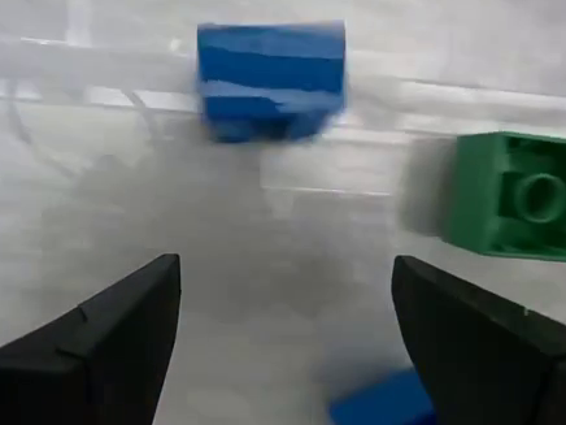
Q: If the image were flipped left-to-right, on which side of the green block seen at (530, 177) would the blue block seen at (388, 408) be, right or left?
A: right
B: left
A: A: right
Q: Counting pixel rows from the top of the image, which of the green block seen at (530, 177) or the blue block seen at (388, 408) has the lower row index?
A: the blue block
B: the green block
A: B: the green block
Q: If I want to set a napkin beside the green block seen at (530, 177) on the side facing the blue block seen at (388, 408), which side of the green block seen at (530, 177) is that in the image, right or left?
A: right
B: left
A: B: left
